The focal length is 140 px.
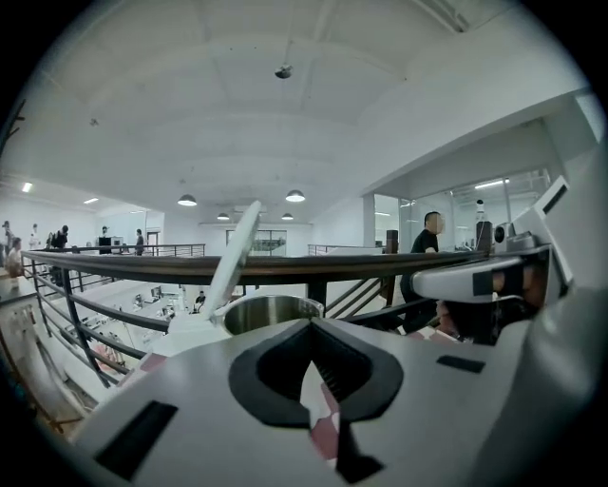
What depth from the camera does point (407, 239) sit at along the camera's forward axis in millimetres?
3548

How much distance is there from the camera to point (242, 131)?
2497 millimetres

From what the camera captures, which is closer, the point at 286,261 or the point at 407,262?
the point at 286,261

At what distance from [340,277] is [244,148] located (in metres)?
3.96

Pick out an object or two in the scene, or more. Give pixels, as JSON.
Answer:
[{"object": "raised lid", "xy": [236, 260]}]

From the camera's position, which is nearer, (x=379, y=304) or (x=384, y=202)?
(x=379, y=304)

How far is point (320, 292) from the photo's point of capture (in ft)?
1.36

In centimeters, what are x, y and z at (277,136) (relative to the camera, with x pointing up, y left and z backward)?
(247.7, 64.2, -274.2)

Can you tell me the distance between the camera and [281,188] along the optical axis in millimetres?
4790

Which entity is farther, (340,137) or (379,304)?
(340,137)

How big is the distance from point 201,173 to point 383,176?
15.917 ft

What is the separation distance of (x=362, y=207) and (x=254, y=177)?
3382 millimetres

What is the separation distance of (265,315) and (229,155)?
14.173 feet

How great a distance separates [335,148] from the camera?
123.83 inches

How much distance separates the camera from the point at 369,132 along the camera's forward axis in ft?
7.11

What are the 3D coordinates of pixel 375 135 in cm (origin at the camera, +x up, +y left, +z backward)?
(196.4, -122.6, -202.4)

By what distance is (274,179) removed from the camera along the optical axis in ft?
14.18

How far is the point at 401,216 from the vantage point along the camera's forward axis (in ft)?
11.57
